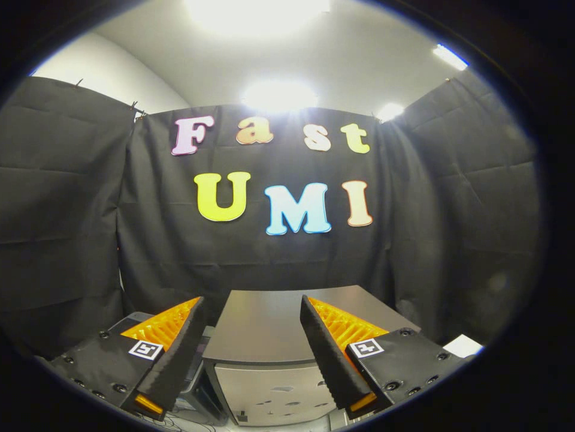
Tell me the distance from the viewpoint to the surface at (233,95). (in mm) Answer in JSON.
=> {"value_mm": 2192}
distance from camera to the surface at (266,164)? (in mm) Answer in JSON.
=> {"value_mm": 1096}
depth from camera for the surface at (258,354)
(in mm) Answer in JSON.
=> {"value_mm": 204}
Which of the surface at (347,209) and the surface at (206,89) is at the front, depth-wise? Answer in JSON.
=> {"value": "surface at (347,209)"}
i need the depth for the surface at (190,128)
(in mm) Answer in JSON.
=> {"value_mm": 1037}
